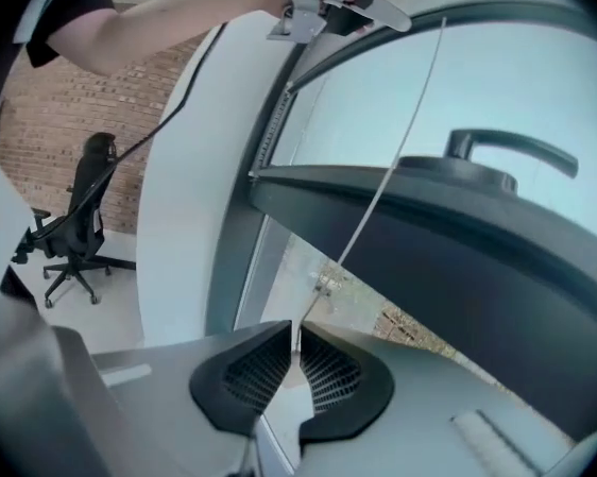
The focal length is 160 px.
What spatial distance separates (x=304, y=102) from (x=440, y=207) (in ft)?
1.45

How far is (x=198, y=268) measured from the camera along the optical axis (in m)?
0.47

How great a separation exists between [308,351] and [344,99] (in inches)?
17.32

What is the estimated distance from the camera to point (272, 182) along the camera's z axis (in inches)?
12.18

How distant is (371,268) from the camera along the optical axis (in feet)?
0.41

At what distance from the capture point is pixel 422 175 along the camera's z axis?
9.3 centimetres

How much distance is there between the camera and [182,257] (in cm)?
42.6

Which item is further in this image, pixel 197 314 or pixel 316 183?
pixel 197 314

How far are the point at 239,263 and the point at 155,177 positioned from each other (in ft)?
1.16

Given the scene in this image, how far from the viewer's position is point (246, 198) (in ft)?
1.43

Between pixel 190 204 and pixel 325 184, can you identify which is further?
pixel 190 204

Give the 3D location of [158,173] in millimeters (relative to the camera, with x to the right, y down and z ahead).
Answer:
(-355, -167, 316)

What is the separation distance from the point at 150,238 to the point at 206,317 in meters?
0.37

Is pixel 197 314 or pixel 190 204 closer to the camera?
pixel 190 204

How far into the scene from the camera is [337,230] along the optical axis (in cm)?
15.9

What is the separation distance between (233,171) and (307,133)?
23.0 centimetres

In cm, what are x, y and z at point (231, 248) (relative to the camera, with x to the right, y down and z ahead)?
(-21.2, 3.0, 48.1)

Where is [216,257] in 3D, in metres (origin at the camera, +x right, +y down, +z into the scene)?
(-0.265, 0.061, 0.480)

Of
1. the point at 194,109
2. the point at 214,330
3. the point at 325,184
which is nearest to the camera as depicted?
the point at 325,184

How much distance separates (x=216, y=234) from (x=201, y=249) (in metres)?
0.07

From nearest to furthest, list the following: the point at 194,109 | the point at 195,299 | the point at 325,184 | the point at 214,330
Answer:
1. the point at 325,184
2. the point at 194,109
3. the point at 195,299
4. the point at 214,330

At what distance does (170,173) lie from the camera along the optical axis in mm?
333

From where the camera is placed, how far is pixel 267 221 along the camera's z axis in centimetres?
48.6
